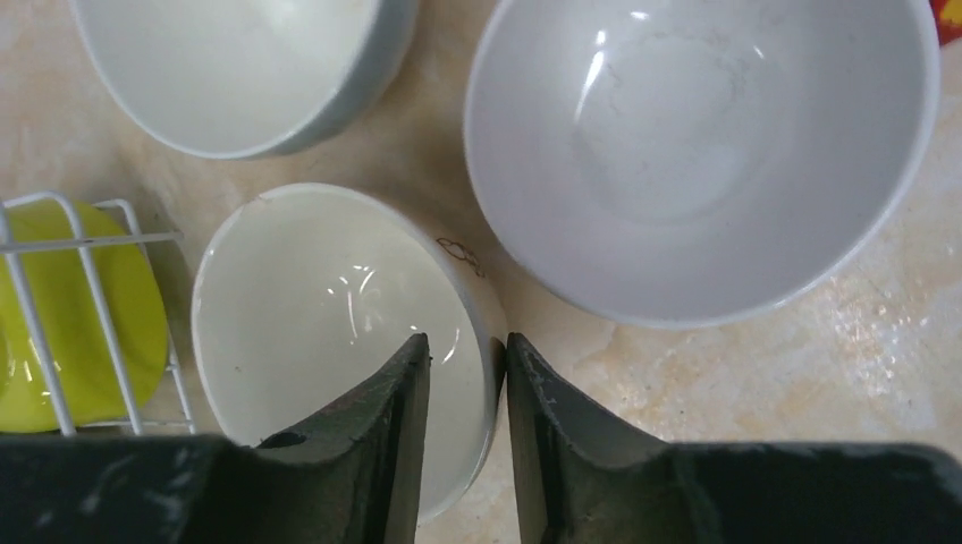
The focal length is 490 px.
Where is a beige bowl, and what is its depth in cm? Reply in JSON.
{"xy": [330, 307], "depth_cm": 20.5}
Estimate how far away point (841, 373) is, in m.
0.170
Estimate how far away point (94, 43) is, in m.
0.163
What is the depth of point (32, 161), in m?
0.275
